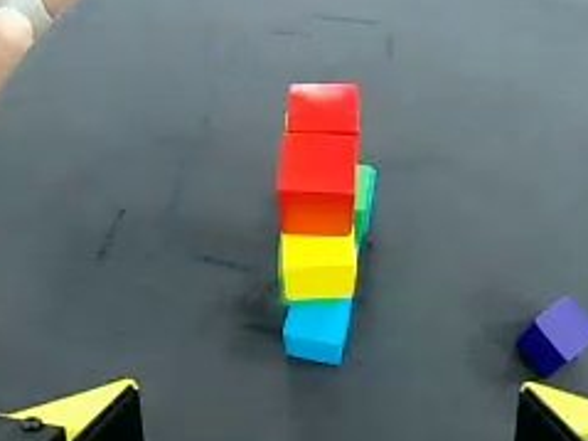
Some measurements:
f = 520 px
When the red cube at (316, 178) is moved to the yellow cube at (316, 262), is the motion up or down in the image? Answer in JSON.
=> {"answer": "down"}
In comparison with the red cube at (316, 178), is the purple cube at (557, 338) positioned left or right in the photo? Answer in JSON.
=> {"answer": "right"}
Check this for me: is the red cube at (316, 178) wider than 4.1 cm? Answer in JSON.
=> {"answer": false}
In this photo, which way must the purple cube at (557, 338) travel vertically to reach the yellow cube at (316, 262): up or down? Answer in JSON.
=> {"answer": "up"}
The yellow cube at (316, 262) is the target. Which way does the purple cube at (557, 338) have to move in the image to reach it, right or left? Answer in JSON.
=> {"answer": "left"}
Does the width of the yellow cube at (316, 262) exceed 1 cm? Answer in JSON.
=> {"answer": true}
